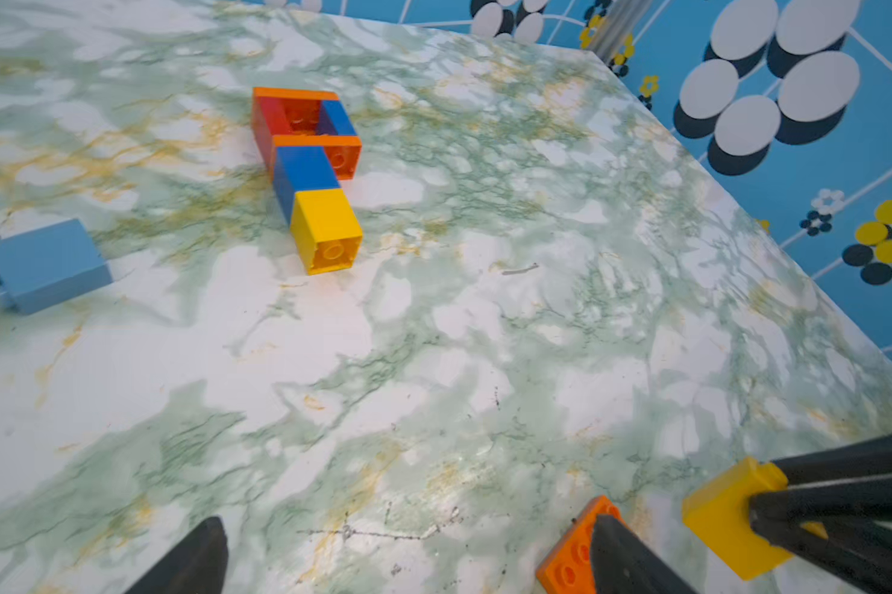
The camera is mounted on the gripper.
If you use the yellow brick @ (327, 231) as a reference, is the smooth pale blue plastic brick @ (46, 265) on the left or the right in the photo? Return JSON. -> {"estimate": "left"}
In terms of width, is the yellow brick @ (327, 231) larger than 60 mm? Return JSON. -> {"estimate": false}
